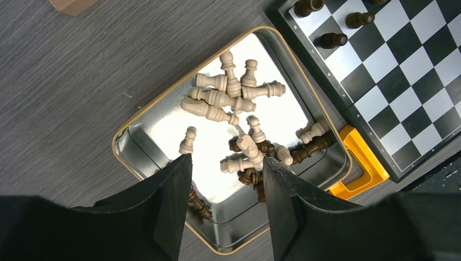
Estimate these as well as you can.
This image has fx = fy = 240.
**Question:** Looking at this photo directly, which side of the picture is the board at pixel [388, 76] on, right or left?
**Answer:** Right.

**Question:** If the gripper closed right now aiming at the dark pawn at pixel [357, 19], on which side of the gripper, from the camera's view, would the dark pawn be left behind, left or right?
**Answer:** Right.

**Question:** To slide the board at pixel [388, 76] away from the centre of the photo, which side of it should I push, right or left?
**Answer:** Left.

